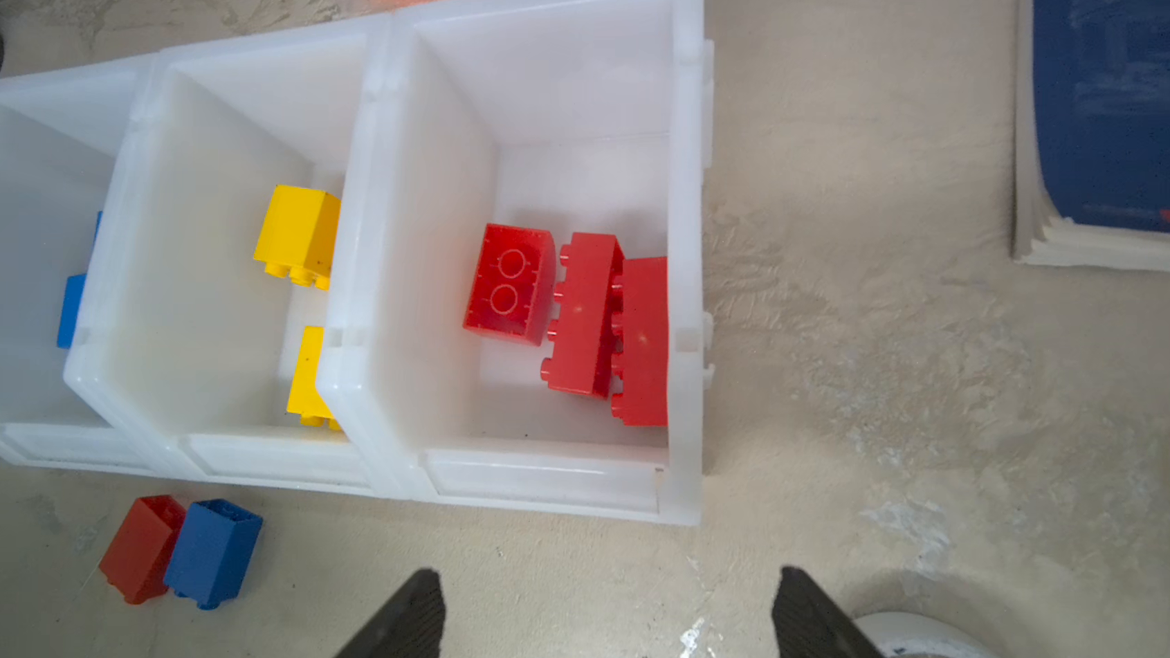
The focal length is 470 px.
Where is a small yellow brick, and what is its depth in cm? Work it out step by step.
Pixel: (295, 245)
Edge pixels: (290, 279), (303, 188)
Apparent span = sqrt((303 - 290)^2 + (279 - 188)^2) = 92 px
Physical span: about 4.4 cm
Depth = focal length * physical span / apparent span = 470 * 4.4 / 92 = 22.5 cm
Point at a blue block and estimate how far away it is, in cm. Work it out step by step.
Pixel: (217, 540)
Edge pixels: (177, 541), (247, 566)
Apparent span = sqrt((247 - 177)^2 + (566 - 541)^2) = 74 px
Physical span: about 3.6 cm
Depth = focal length * physical span / apparent span = 470 * 3.6 / 74 = 22.9 cm
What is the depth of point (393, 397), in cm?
17.2
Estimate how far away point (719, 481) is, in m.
0.204
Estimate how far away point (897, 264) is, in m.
0.204
